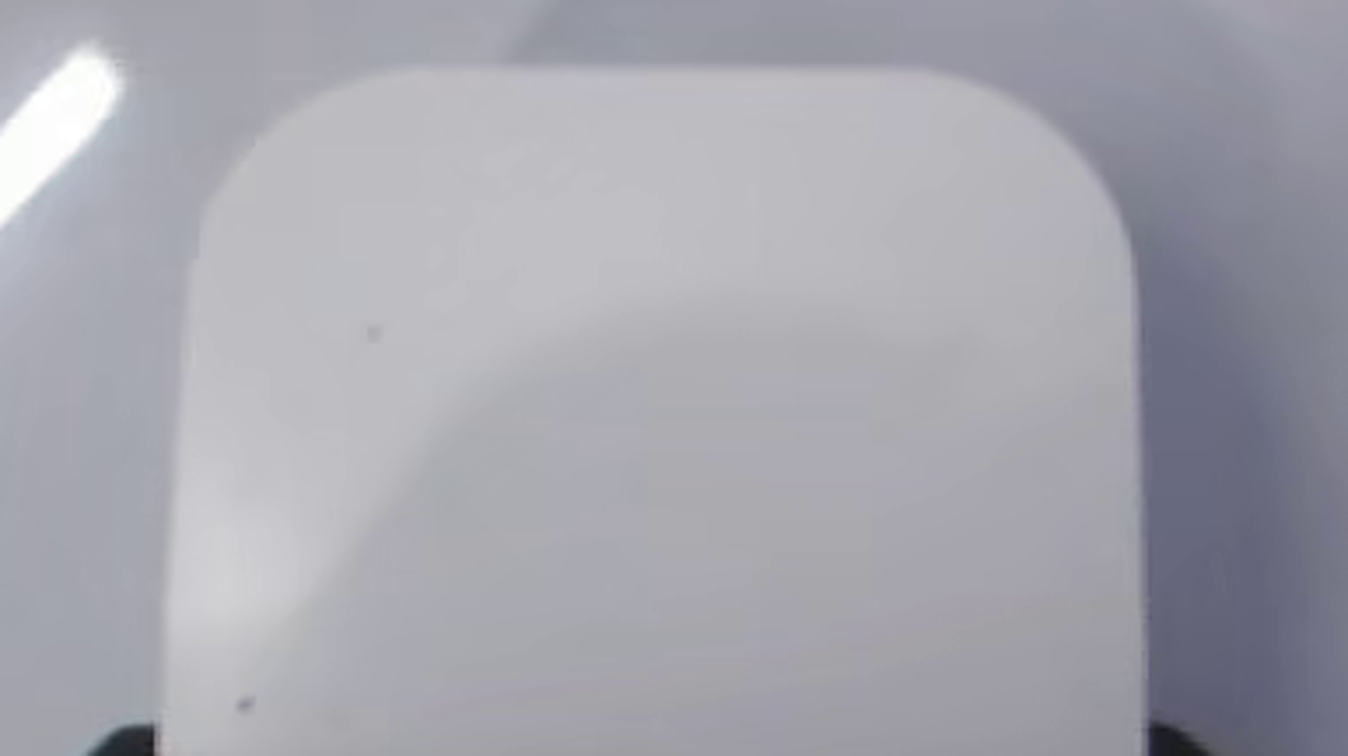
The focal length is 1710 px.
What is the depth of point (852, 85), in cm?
10.9
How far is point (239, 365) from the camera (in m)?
0.108
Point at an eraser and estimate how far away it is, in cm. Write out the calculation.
Pixel: (652, 614)
Opposite edges: (159, 721), (1146, 726)
Span in the image = √((1146 - 159)² + (726 - 721)²) = 987 px
Actual span ≈ 6.1 cm
Depth = focal length × actual span / span in the image = 1710 × 6.1 / 987 = 10.6 cm
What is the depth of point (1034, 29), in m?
0.127
